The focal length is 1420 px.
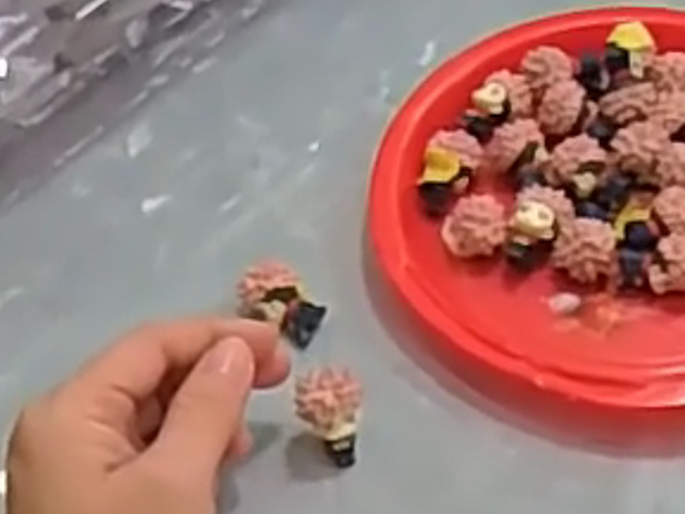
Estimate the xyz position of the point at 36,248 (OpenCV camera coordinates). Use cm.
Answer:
(-11.1, -0.3, 52.8)

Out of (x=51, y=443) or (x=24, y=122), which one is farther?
(x=24, y=122)

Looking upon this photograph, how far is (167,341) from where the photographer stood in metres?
0.414

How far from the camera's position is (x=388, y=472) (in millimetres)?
446

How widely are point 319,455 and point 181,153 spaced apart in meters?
0.152

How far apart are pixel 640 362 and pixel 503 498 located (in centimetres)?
6.4

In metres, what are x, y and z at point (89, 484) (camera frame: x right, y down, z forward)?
(-0.066, 0.060, 0.379)

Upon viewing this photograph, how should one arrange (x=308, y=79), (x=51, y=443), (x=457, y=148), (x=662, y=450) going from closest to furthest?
(x=51, y=443)
(x=662, y=450)
(x=457, y=148)
(x=308, y=79)

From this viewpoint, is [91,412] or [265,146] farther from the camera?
[265,146]

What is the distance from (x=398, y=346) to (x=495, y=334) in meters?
0.042

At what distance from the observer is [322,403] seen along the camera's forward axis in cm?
43.5

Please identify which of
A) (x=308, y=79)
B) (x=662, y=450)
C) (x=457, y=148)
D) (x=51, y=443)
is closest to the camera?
(x=51, y=443)

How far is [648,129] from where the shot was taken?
1.669 feet

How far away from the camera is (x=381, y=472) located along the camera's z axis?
0.447 meters

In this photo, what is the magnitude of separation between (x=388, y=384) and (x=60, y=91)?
172mm

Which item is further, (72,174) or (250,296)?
(72,174)

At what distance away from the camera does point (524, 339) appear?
1.493 feet

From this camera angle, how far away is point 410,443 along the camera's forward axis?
0.455 m

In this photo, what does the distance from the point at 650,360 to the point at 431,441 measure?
0.247 feet

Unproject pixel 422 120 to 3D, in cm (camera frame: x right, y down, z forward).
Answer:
(2.9, -5.1, 52.2)

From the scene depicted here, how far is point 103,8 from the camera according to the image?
552 mm

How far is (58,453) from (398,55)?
263 mm

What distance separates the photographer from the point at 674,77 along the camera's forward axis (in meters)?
0.523
